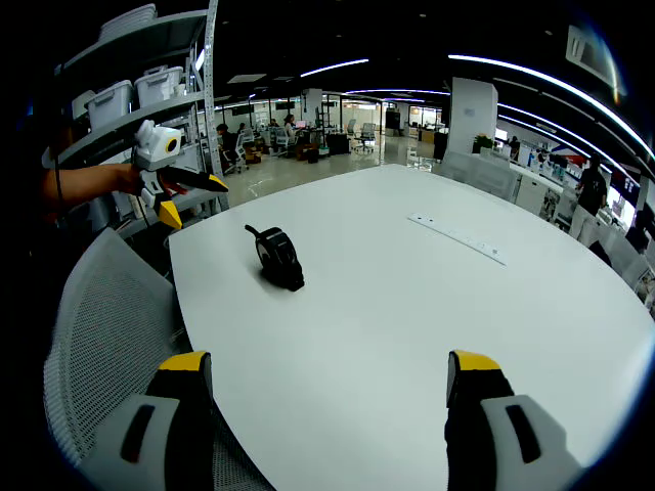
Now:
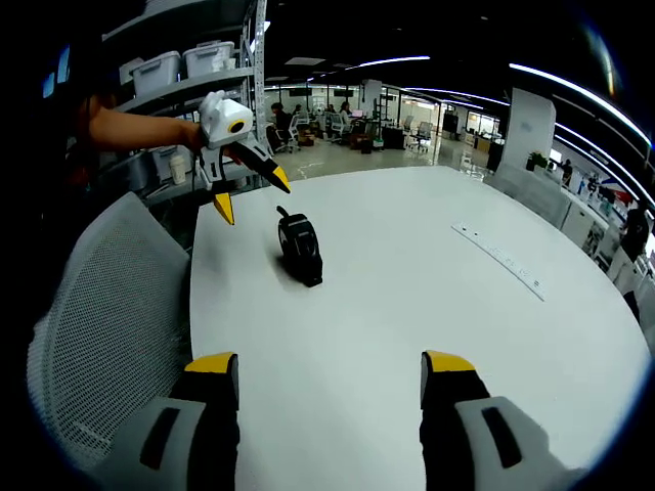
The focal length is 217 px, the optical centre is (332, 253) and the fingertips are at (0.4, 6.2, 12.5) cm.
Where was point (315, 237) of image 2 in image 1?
[292, 246]
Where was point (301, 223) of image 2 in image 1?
[277, 235]
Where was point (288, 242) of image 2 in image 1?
[268, 254]
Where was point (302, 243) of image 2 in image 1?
[282, 253]
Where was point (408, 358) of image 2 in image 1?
[400, 348]
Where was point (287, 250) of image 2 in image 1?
[266, 262]
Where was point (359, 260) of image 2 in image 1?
[332, 261]
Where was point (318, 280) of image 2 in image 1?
[300, 284]
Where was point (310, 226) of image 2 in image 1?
[286, 237]
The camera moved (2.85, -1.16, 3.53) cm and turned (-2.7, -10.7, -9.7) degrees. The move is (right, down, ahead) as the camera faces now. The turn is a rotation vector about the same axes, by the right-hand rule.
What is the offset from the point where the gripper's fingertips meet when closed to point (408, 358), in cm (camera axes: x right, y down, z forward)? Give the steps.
Match in image 1: (400, 348)
Lens distortion: too large to triangulate
Depth by eye: about 23.1 cm
Right of the camera: about 9.4 cm
Down from the camera: about 12.9 cm
From the fingertips = (right, down, depth) - fingertips = (9.4, 12.9, 23.1) - (0.4, 6.2, 12.5) = (9.0, 6.7, 10.6) cm
If I closed now, would that point be between the fingertips? no
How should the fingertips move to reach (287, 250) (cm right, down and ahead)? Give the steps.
Match in image 1: (266, 262)
Lens distortion: small
Corrected for the turn = (266, 262) rotated by (2.7, 10.7, 9.7) degrees = (308, 244)
Parallax in x = 308 - 287 = 21 px
Pixels from centre = 308 - 332 = -24 px
Depth = (focal length * move right - pixels from centre * move ahead) / parallax = (217 * 2.85 - (-24) * 3.53) / 21 = (618.45 - (-84.72)) / 21 = 703.17 / 21 = 33.5 cm
Right of the camera: about -7.1 cm
Down from the camera: about -0.5 cm
From the fingertips = (right, down, depth) - fingertips = (-7.1, -0.5, 33.5) - (0.4, 6.2, 12.5) = (-7.5, -6.7, 21.0) cm
If I closed now, would that point be between the fingertips? no
